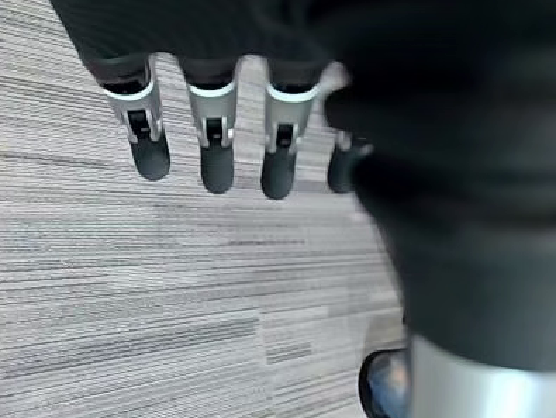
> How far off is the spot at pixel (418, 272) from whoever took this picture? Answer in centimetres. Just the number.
6.4
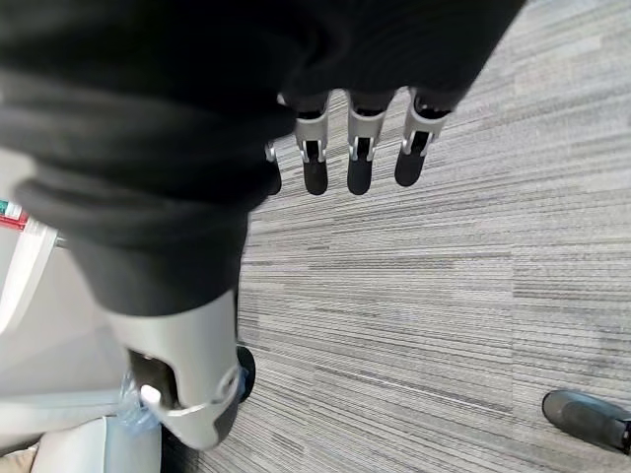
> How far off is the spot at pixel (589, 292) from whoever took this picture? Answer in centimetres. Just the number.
47.3
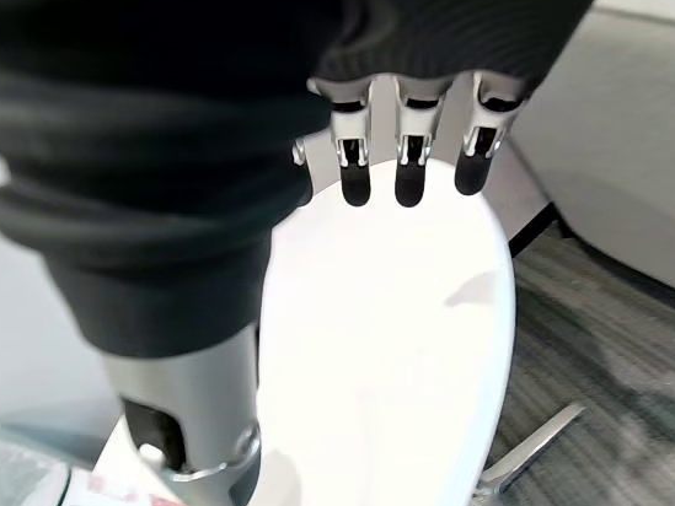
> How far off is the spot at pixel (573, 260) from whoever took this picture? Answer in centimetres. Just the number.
84.2
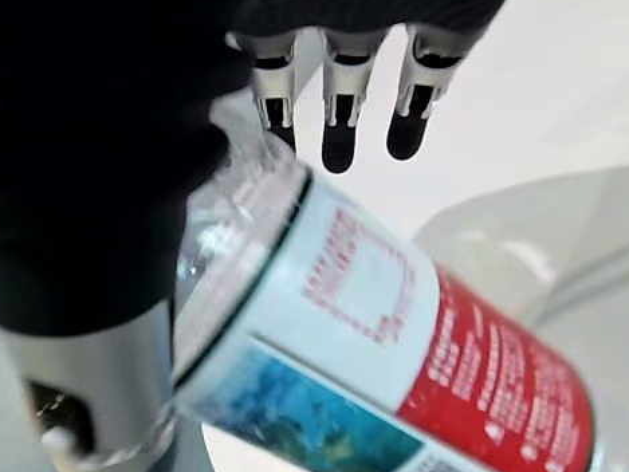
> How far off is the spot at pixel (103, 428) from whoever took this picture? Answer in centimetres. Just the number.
6.1
